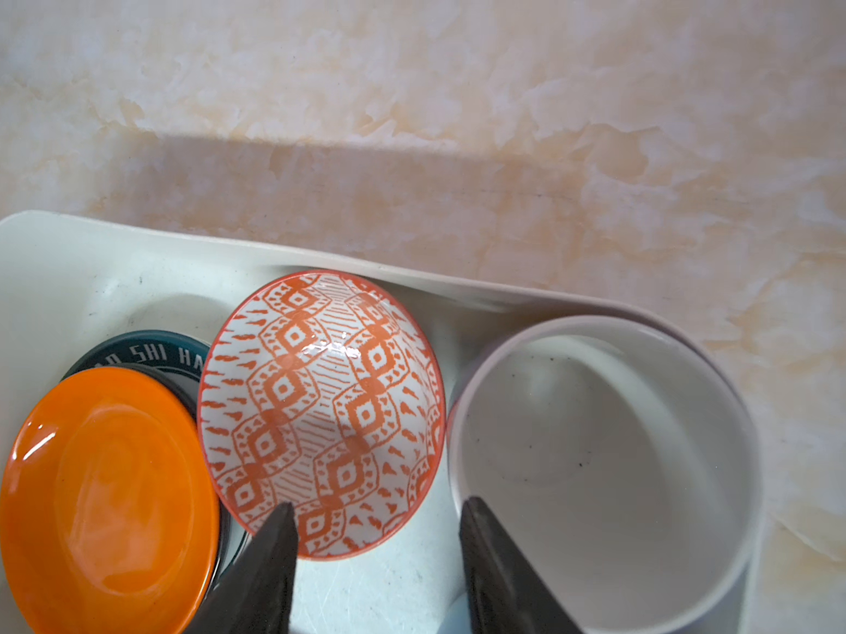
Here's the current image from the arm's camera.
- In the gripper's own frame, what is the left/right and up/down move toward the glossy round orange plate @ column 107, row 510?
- Left 16.1cm, then down 11.1cm.
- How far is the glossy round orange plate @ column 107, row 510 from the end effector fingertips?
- Roughly 21.3cm.
